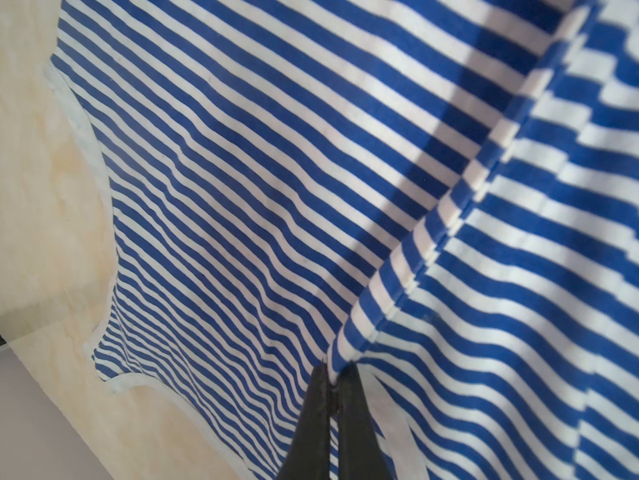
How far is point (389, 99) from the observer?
80 millimetres

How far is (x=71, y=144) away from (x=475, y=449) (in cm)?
27.7

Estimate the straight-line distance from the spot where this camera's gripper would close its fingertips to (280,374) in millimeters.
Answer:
55

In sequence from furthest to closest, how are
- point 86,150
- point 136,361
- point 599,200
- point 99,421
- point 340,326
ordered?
point 99,421, point 136,361, point 86,150, point 340,326, point 599,200

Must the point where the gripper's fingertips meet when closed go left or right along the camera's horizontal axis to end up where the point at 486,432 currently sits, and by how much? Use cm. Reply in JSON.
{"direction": "right", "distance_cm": 5.9}

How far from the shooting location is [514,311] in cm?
7.9

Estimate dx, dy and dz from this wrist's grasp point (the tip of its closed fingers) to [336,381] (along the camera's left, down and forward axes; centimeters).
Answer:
(-0.3, -0.4, -0.6)

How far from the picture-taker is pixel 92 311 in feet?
0.770

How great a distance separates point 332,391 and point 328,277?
0.129 ft

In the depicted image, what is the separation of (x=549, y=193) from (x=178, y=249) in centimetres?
16.2

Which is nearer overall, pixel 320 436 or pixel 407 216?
pixel 320 436

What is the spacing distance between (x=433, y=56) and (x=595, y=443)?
11.9 centimetres

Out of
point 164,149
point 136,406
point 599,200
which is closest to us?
point 599,200

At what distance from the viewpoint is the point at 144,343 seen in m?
0.199

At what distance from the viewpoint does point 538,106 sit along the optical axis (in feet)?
0.193

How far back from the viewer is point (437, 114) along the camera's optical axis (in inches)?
2.93

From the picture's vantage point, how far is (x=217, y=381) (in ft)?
0.562

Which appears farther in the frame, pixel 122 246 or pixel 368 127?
pixel 122 246

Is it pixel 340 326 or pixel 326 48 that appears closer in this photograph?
pixel 326 48

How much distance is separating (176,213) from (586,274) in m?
0.165

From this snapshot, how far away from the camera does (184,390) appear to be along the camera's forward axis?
0.194m

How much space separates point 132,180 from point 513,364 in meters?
0.196

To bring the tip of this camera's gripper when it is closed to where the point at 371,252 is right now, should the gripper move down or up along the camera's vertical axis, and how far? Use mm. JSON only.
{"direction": "up", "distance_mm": 43}

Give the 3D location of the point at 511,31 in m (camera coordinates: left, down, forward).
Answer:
(-0.046, -0.047, 0.061)

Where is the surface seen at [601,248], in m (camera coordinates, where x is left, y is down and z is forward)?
(-0.068, 0.002, 0.062)

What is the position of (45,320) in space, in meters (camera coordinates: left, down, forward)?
(0.282, 0.077, 0.291)

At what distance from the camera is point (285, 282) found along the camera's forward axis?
0.408ft
